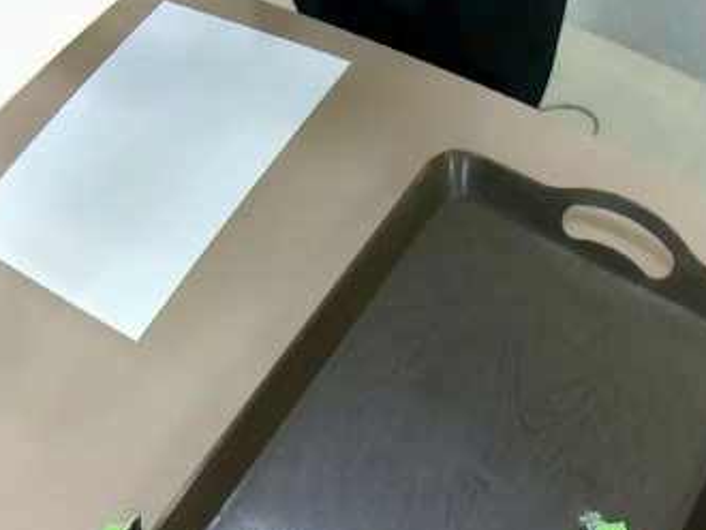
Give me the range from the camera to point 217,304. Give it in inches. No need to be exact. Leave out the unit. 21
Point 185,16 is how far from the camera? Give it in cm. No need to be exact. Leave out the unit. 70
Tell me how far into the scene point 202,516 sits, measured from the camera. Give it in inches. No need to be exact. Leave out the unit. 18
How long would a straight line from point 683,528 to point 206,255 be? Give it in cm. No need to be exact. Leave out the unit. 38
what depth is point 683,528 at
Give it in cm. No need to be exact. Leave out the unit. 43
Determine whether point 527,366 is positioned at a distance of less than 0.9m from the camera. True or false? True
